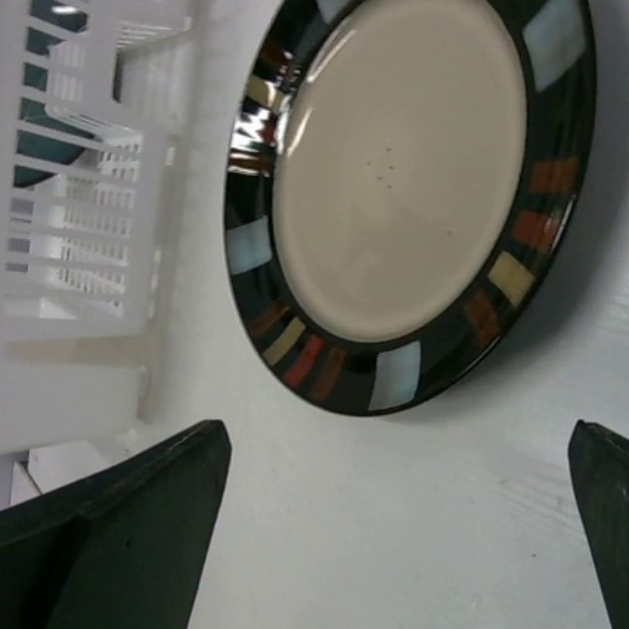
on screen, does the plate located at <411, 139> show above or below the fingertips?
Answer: Above
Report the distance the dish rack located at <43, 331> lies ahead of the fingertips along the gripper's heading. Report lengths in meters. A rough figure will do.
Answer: Around 0.17 m
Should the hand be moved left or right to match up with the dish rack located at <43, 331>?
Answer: Left
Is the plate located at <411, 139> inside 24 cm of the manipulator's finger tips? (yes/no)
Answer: Yes
